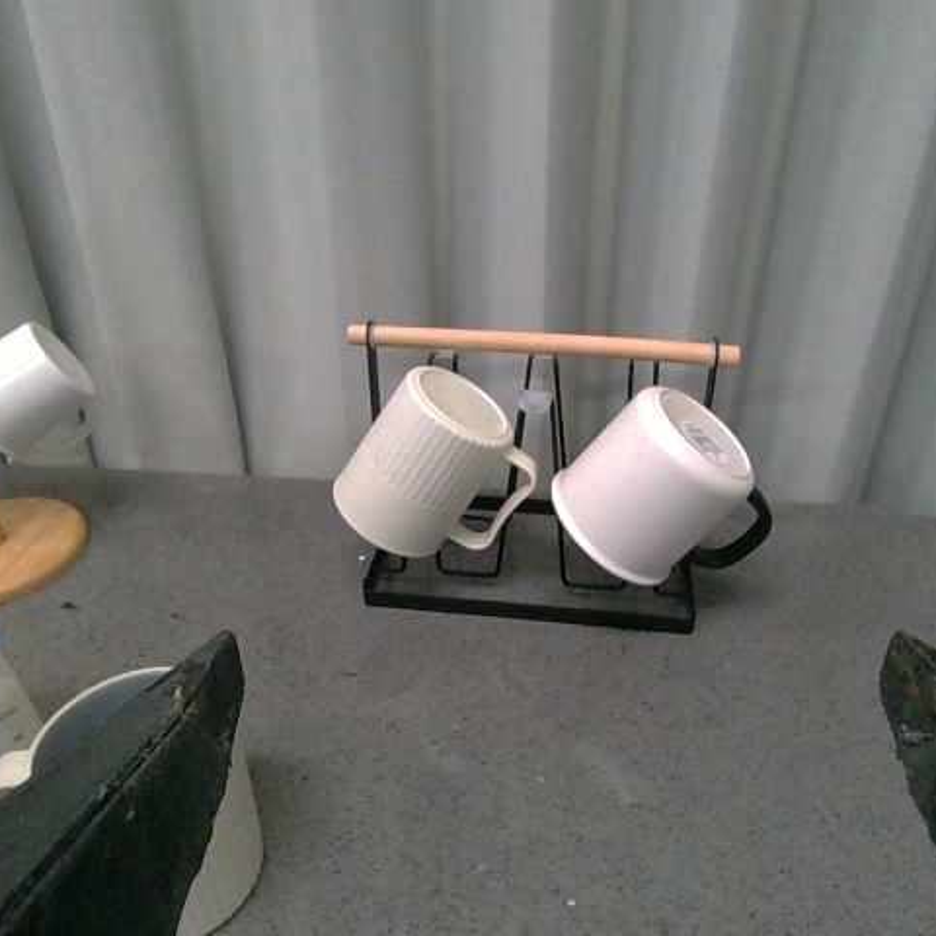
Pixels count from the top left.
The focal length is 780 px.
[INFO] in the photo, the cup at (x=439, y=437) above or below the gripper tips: above
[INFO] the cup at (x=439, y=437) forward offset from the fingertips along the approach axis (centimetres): 32
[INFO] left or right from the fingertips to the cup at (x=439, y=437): left
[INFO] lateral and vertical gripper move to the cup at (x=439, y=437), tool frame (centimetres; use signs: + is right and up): [-3, -13]
